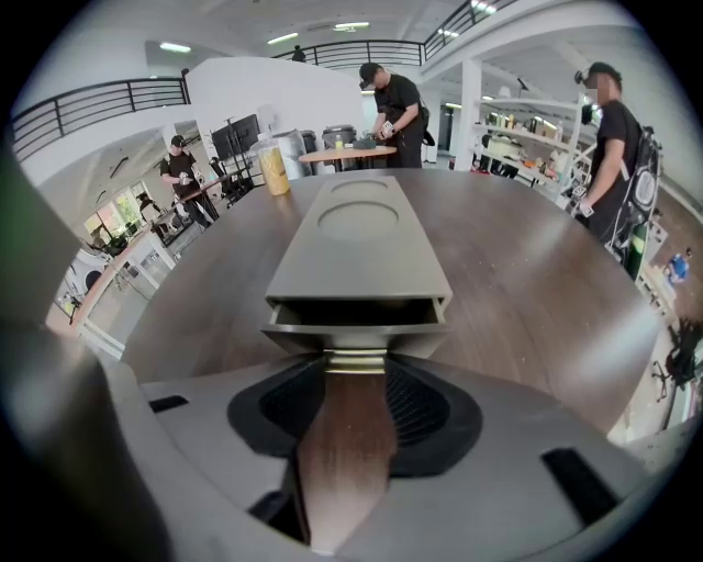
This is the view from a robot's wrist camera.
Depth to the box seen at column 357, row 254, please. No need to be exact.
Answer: 12 cm
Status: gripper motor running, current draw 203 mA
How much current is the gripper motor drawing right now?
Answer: 203 mA
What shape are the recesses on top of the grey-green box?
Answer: Round, like circles
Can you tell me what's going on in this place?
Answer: A gripper is at the front of a small grey-green box with an open drawer, set on a dark table. Behind it, several people in black clothes and caps stand around a bright, white-walled room with tables and shelves. A railed upper level runs along the back.
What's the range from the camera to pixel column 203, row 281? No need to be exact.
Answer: 22 cm
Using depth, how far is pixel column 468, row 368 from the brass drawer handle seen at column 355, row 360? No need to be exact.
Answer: 10 cm
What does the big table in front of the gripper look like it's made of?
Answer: It looks like dark brown wood, or a wood-effect surface.
